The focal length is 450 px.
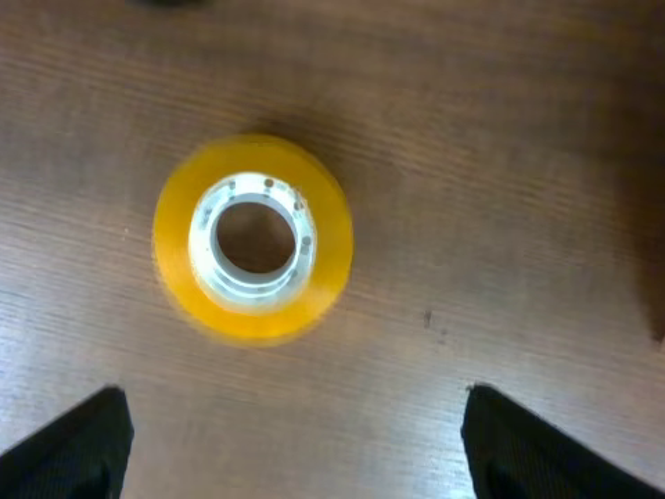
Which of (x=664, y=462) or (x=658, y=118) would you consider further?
(x=664, y=462)

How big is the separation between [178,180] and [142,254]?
35 mm

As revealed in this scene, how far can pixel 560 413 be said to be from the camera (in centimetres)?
16.0

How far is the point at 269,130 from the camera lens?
0.440 feet

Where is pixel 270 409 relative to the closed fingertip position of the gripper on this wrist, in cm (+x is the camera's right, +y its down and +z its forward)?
(-1.4, 2.1, 5.7)

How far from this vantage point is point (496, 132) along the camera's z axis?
0.139 metres

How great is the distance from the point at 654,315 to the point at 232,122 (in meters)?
0.151

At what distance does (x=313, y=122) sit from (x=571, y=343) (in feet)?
0.367

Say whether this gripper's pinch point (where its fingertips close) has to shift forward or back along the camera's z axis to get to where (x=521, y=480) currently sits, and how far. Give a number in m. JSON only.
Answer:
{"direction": "back", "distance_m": 0.020}

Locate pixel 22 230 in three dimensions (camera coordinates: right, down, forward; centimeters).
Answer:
(-9.8, -0.6, 13.5)

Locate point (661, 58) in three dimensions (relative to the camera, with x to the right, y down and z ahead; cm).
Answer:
(9.7, -5.6, 13.8)

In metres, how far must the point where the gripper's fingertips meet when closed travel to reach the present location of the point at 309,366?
0.056

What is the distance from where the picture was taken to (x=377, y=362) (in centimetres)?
15.2

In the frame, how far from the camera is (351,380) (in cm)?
15.2

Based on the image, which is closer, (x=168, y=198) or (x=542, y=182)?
(x=168, y=198)

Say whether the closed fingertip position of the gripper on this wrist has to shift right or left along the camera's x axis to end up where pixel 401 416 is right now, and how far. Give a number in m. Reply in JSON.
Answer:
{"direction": "right", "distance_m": 0.031}

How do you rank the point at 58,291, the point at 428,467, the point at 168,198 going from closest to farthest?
the point at 168,198
the point at 58,291
the point at 428,467

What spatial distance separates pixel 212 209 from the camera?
0.119 metres

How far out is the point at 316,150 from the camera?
0.136 m

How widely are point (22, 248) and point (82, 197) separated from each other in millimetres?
26

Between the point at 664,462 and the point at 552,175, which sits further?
the point at 664,462

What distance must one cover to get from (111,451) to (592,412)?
154 millimetres

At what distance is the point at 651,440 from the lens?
16.5 centimetres

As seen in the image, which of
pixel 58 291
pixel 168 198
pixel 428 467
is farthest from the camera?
pixel 428 467

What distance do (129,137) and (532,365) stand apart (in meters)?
0.150

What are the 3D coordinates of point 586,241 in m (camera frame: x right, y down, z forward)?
(0.081, -0.002, 0.148)

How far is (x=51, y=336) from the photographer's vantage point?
0.466 ft
